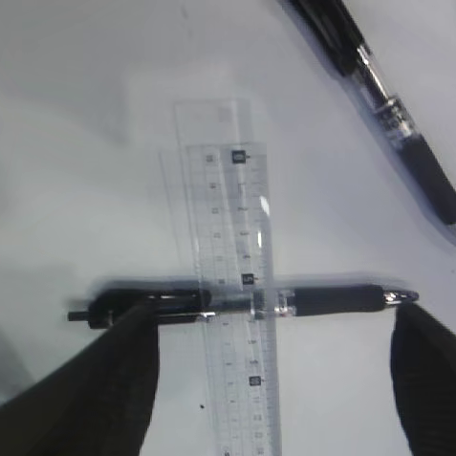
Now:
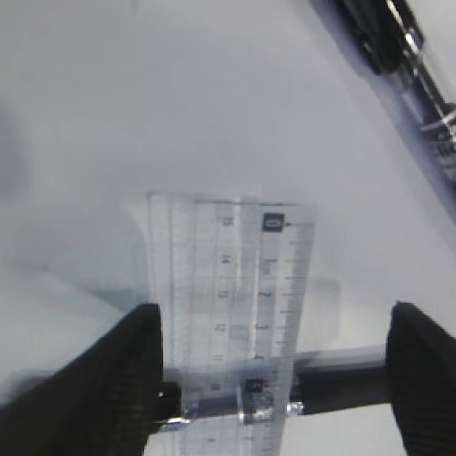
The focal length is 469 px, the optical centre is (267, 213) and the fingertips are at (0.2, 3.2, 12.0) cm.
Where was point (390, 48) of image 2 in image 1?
[348, 58]
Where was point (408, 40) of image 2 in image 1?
[359, 53]
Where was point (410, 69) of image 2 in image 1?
[362, 71]
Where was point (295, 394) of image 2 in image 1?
[292, 301]
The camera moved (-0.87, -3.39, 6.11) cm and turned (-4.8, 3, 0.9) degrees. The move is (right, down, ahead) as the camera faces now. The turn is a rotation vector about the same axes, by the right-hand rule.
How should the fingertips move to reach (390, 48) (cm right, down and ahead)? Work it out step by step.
In image 1: (348, 58)
Lens distortion: small
With the camera's turn undone = (348, 58) rotated by (4.8, -3, -0.9) degrees = (322, 13)
Parallax in x = 322 - 390 = -68 px
Pixels from centre = 322 - 267 = 55 px
Depth = (focal length · move right - pixels from centre · move ahead) / parallax = (469 · (-0.87) - 55 · 6.11) / (-68) = (-408.03 - 336.05) / (-68) = -744.08 / (-68) = 10.9 cm
Right of the camera = (x - centre x) · depth / focal length = (390 - 267) · 10.9 / 469 = 2.9 cm
Down from the camera = (y - centre y) · depth / focal length = (48 - 213) · 10.9 / 469 = -3.8 cm
Offset = (right, down, depth) - fingertips = (2.9, -3.8, 10.9) - (0.2, 3.2, 12.0) = (2.7, -7.0, -1.1) cm
Is that point where the fingertips would close? no
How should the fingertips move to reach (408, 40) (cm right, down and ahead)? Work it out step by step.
In image 1: (359, 53)
Lens distortion: small
With the camera's turn undone = (359, 53) rotated by (4.8, -3, -0.9) degrees = (333, 8)
Parallax in x = 333 - 408 = -75 px
Pixels from centre = 333 - 267 = 66 px
Depth = (focal length · move right - pixels from centre · move ahead) / parallax = (469 · (-0.87) - 66 · 6.11) / (-75) = (-408.03 - 403.26) / (-75) = -811.29 / (-75) = 10.8 cm
Right of the camera = (x - centre x) · depth / focal length = (408 - 267) · 10.8 / 469 = 3.2 cm
Down from the camera = (y - centre y) · depth / focal length = (40 - 213) · 10.8 / 469 = -4.0 cm
Offset = (right, down, depth) - fingertips = (3.2, -4.0, 10.8) - (0.2, 3.2, 12.0) = (3.0, -7.2, -1.2) cm
Is that point where the fingertips would close? no
